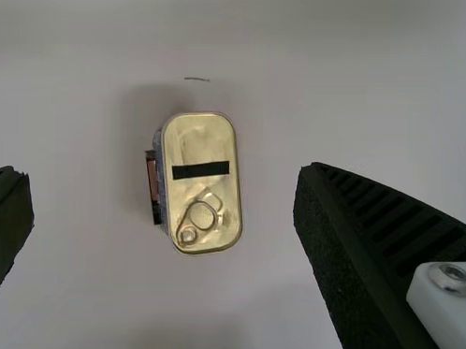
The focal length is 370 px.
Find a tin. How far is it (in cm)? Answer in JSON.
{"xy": [201, 196], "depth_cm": 26.1}
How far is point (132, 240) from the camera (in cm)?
29.2
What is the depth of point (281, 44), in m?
0.339
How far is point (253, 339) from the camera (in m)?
0.318
